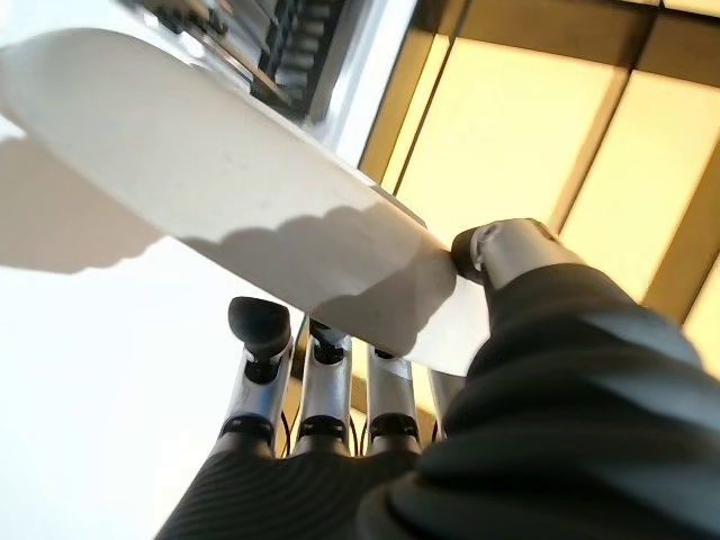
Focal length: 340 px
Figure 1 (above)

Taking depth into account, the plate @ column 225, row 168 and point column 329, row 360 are 7.2 centimetres apart.
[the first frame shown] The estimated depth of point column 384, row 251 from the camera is 8.6 centimetres.
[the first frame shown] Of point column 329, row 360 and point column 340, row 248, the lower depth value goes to point column 340, row 248.
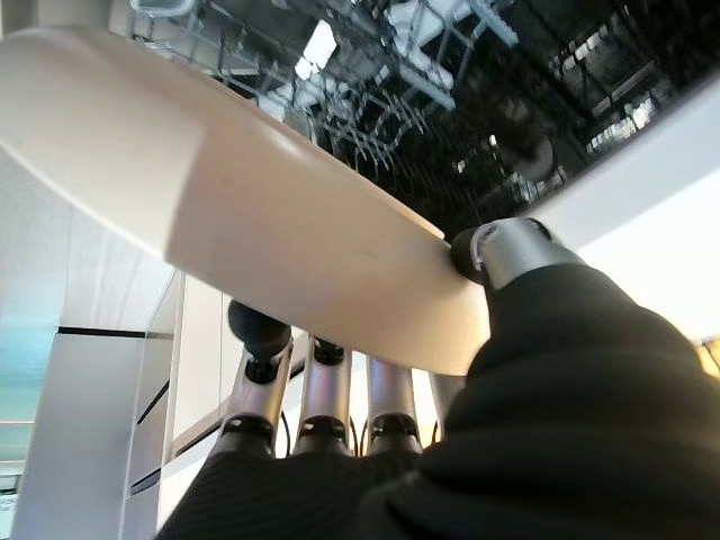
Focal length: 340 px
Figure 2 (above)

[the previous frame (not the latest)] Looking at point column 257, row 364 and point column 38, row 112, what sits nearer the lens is point column 38, row 112.
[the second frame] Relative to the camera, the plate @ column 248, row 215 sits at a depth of 8.0 centimetres.
